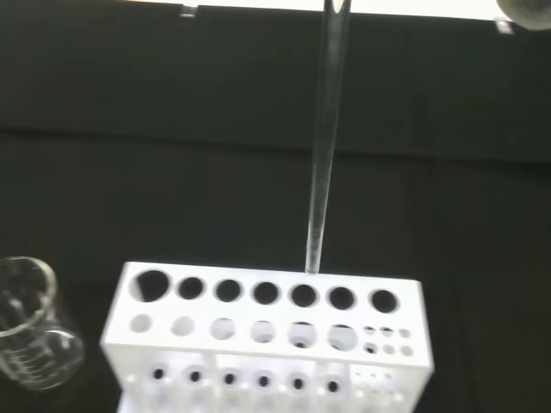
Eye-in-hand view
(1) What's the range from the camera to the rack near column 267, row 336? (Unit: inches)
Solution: about 15 inches
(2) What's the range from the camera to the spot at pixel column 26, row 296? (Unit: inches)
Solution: about 17 inches
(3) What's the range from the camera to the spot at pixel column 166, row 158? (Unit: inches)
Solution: about 25 inches
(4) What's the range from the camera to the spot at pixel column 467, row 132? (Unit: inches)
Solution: about 27 inches
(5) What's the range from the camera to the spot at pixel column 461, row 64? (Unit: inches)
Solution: about 31 inches
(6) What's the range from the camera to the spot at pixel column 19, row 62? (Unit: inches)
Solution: about 30 inches
